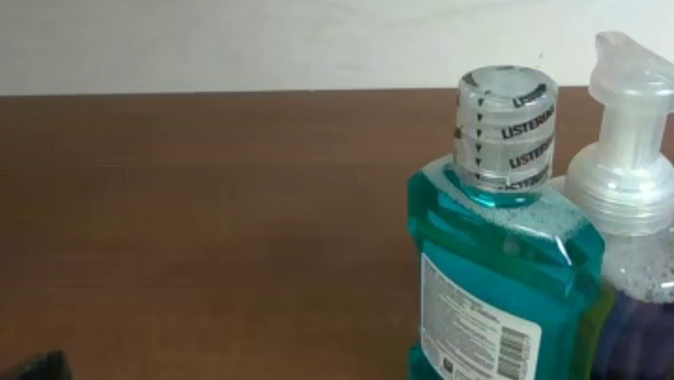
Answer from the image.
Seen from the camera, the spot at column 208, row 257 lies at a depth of 41 cm.
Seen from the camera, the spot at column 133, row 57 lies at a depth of 64 cm.
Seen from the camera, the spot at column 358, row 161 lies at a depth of 50 cm.
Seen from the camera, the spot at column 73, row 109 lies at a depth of 63 cm.
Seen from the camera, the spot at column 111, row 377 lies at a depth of 33 cm.
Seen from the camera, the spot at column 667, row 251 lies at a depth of 22 cm.
